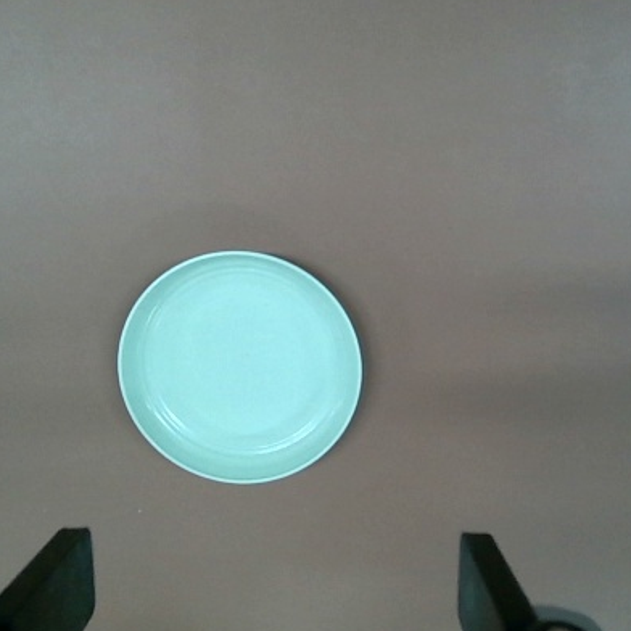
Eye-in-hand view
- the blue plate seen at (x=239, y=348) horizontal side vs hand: left
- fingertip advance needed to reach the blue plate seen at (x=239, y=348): 36.3 centimetres
